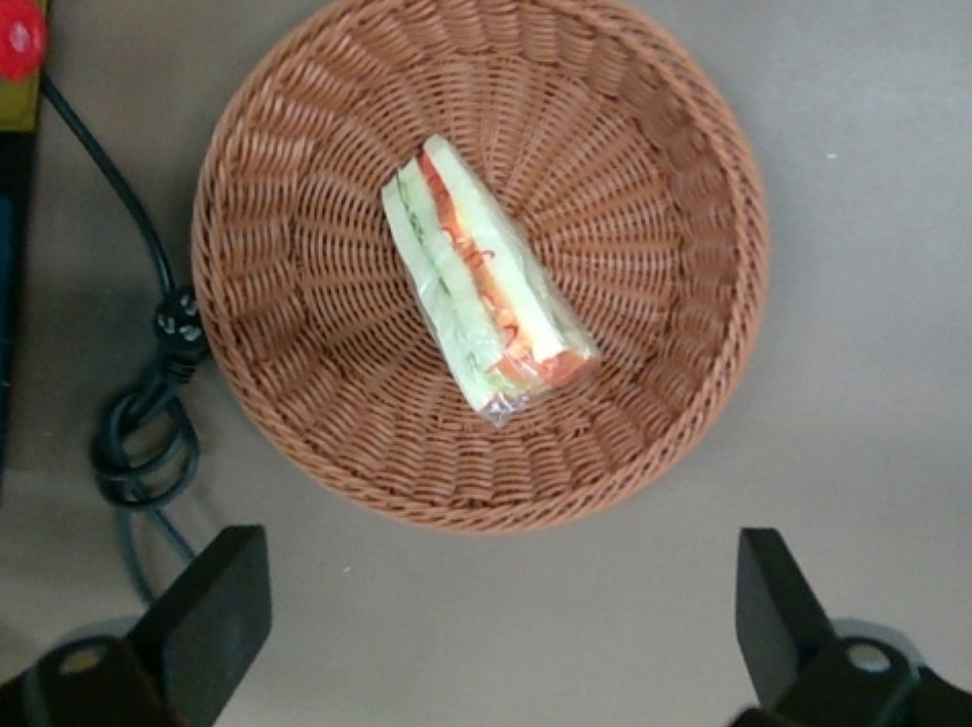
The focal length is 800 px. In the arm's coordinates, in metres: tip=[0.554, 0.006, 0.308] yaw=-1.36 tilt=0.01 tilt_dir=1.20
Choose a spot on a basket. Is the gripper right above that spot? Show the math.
Basket: at (578, 109)
Spot straight below the gripper: (540, 337)
Offset right in the picture: about 0.019 m
Offset up in the picture: about 0.101 m
Picture right, in the arm's axes = (cos(yaw), sin(yaw)) = (cos(-1.36), sin(-1.36)) = (0.209, -0.978)
Picture up, in the arm's axes = (-sin(yaw), cos(yaw)) = (0.978, 0.209)
Move = offset right * picture right + offset up * picture up = 0.019 * (0.209, -0.978) + 0.101 * (0.978, 0.209) = (0.103, 0.003) m
Target = tip + move = (0.554, 0.006) + (0.103, 0.003) = (0.657, 0.009) m
Length of the move = sqrt(0.103^2 + 0.003^2) = 0.103 m
Lined up (within 0.02 m)? 0.103 >= 0.02, so no
